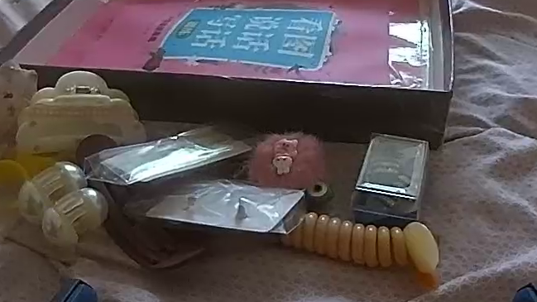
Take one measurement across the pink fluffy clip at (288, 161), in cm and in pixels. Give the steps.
Physical size ≈ 3.6 cm
Edge pixels: (250, 161), (325, 161)
Apparent size = 325 - 250 = 75 px
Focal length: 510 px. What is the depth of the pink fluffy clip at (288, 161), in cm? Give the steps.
Distance from the camera = focal length × physical size / apparent size = 510 × 3.6 / 75 = 24.5 cm
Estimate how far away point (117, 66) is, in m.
0.354
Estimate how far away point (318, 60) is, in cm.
35.0
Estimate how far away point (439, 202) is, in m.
0.247
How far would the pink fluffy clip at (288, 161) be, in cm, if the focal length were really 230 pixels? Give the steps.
Distance from the camera = focal length × physical size / apparent size = 230 × 3.6 / 75 = 11.0 cm
